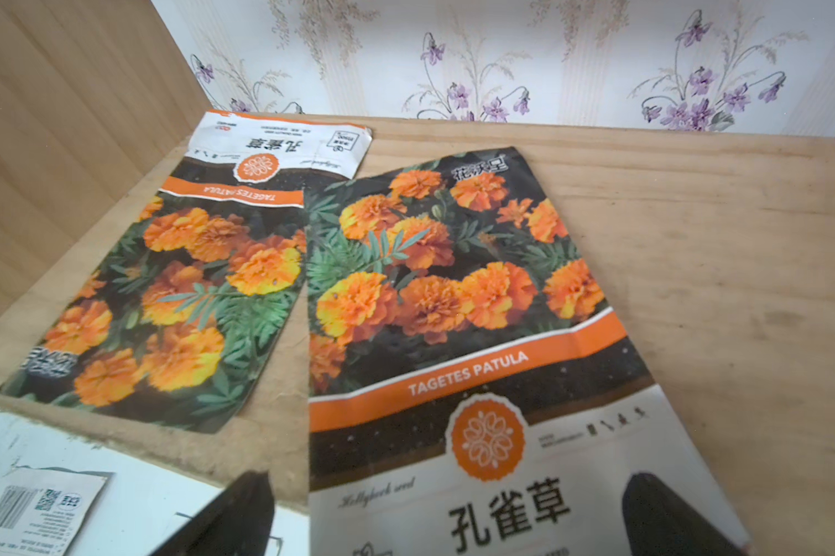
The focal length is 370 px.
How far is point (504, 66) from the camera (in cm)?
34.9
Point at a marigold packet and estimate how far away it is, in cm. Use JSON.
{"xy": [154, 350], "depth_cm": 14.4}
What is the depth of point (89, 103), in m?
0.20
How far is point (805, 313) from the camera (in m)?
0.13
